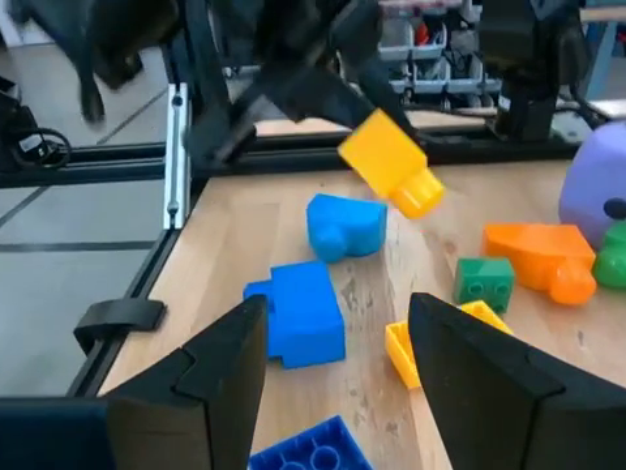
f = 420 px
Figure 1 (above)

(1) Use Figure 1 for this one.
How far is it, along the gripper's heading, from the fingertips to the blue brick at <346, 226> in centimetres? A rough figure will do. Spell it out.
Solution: twenty-one centimetres
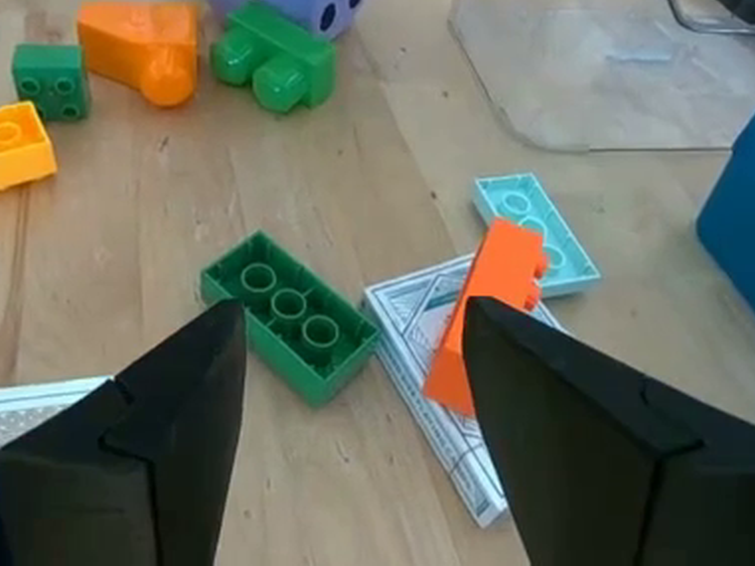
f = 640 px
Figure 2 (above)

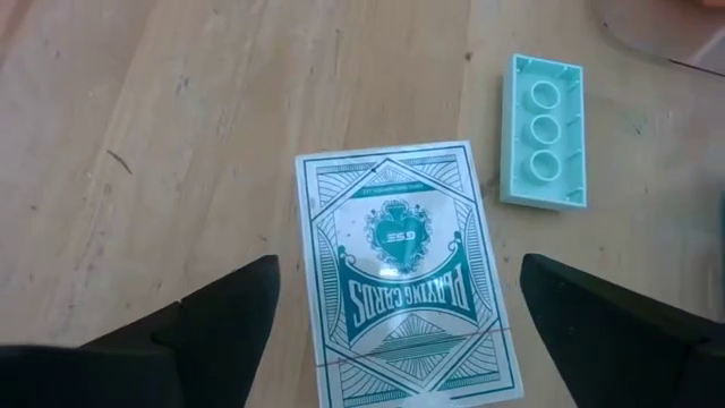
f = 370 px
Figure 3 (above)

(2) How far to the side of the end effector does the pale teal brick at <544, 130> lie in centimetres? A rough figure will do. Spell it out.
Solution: right six centimetres
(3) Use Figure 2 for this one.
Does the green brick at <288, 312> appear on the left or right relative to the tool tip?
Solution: left
